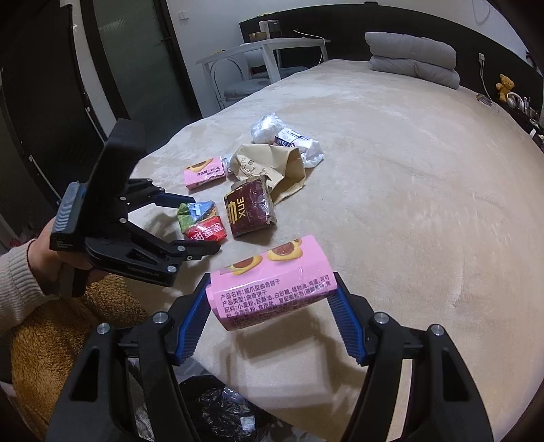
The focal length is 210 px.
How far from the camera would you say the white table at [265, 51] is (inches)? about 31.5 in
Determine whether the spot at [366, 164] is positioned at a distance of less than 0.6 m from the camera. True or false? true
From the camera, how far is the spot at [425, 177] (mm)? about 220 mm
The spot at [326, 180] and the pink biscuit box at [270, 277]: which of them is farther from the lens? the spot at [326, 180]
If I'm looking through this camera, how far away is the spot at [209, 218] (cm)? about 23.0 cm
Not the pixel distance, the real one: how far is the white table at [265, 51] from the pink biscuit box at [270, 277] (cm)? about 116.0 cm
